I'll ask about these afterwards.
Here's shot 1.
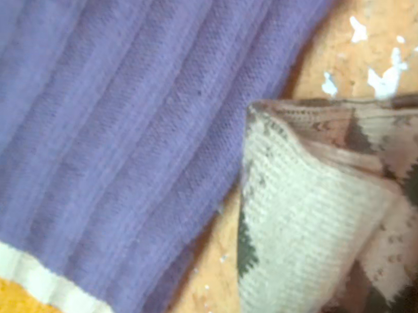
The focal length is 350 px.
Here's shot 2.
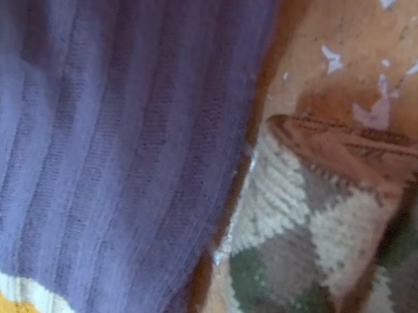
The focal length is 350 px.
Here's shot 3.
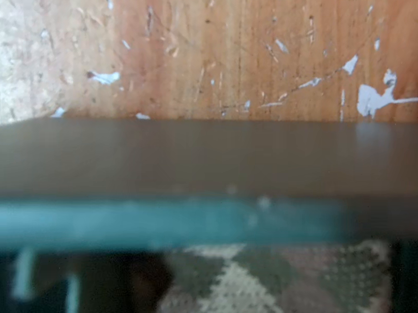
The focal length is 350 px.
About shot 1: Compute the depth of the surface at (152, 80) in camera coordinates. 95 mm
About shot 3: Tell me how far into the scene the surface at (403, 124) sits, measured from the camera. 110 mm
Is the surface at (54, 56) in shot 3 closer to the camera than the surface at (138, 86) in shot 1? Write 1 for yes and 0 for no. 0
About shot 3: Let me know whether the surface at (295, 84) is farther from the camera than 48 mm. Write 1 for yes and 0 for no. 1
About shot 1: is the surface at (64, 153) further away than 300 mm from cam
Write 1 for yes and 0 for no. 0
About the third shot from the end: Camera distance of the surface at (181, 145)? 99 mm
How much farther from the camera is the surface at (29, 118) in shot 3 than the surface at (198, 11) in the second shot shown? 42 mm
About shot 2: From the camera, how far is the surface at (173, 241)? 103 mm
